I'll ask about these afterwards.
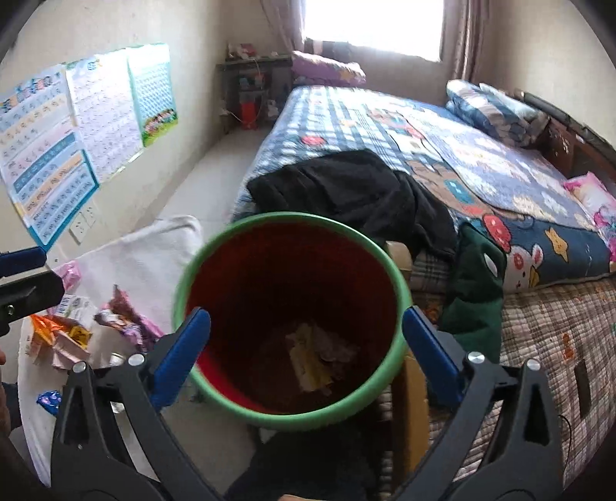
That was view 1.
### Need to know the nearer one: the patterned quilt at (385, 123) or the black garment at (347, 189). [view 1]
black garment

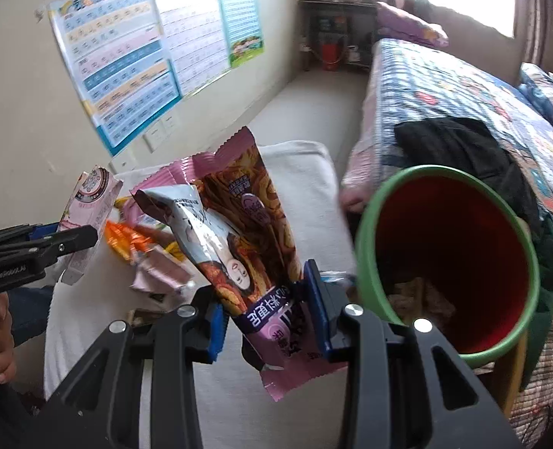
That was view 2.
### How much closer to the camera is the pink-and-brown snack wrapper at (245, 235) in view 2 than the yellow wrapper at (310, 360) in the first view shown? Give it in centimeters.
25.3

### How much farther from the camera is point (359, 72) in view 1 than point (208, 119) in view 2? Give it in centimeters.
53.7

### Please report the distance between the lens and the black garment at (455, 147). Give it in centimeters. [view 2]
29.4

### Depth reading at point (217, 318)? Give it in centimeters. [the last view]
8.2

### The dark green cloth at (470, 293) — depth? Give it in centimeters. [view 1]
31.9

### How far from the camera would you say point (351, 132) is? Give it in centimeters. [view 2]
122.7

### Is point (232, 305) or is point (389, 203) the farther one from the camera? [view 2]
point (389, 203)

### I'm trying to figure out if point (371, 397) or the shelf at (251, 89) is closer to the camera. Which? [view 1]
point (371, 397)

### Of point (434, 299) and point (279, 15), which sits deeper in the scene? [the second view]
point (279, 15)

